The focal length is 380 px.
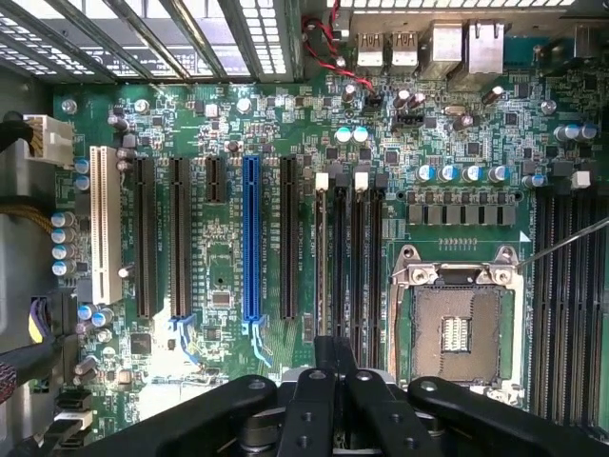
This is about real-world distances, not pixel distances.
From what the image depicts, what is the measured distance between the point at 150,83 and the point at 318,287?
150 millimetres

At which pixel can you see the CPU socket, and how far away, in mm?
[456, 327], 212 mm

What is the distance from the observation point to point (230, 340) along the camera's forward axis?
0.713 feet

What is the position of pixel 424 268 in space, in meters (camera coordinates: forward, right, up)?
(0.210, 0.068, -0.020)

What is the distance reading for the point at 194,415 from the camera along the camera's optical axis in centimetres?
8.5

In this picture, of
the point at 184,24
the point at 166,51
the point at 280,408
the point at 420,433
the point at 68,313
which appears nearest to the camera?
the point at 420,433

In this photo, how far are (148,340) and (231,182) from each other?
0.104 metres

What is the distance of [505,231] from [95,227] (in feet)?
0.744

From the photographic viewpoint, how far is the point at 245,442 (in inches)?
3.68

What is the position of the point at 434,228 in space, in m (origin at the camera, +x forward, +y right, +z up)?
(0.212, 0.074, 0.002)

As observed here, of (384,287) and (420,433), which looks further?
(384,287)

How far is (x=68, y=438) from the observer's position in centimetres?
20.6

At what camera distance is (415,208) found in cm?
20.8

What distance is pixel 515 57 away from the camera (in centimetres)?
20.1

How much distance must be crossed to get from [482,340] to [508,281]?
0.120 ft

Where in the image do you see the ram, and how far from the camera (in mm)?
[320,257], 212 mm

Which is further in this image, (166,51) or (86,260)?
(86,260)

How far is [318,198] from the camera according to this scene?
20.7 centimetres

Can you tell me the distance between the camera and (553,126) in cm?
20.9
